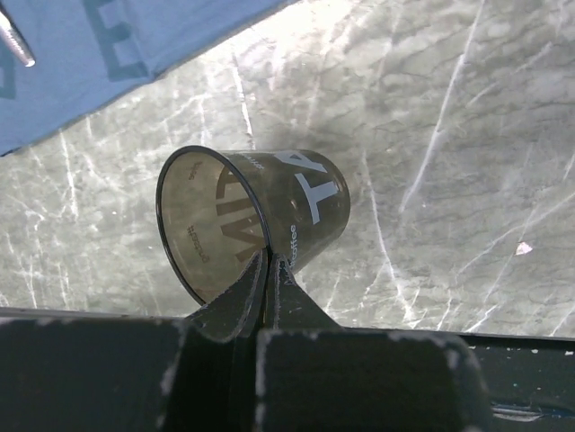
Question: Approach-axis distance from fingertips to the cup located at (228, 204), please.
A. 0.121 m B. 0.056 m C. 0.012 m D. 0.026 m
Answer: B

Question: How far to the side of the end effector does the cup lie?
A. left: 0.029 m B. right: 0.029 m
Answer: A

